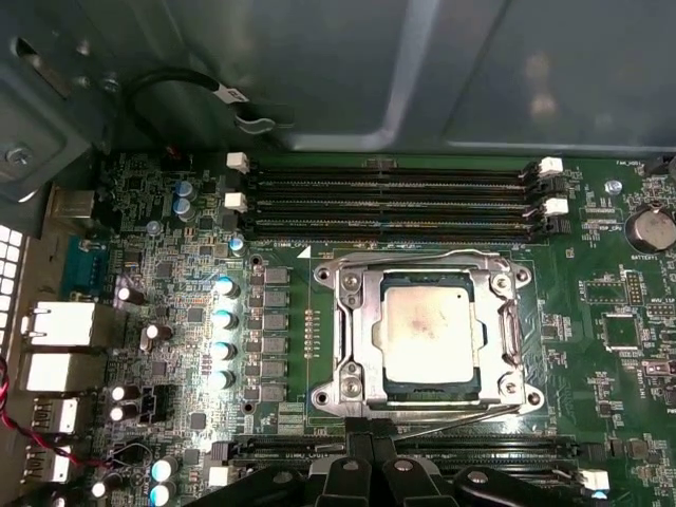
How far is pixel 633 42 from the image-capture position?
0.141 m

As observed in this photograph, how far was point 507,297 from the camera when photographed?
191 millimetres

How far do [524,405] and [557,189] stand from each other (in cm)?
9.8

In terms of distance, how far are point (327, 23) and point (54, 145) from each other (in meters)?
0.104

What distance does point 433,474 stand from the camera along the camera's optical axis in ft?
0.344

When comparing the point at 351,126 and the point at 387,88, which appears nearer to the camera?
the point at 387,88

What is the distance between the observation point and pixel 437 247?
0.659ft

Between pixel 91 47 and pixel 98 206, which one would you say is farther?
pixel 98 206

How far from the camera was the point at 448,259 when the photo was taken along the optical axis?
198mm

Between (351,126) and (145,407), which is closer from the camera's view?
(145,407)

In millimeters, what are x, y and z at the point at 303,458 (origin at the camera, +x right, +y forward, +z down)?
(-14, 169, 81)

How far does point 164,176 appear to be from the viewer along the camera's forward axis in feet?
0.683

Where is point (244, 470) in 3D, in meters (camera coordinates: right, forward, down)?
(-0.037, 0.163, 0.083)

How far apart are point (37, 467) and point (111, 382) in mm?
38

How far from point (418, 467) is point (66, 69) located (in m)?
0.167

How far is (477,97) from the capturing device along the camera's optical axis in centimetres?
17.1

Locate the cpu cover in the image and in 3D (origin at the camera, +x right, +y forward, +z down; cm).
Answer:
(496, 350), at (7.0, 18.4, 4.0)

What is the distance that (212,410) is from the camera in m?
0.182
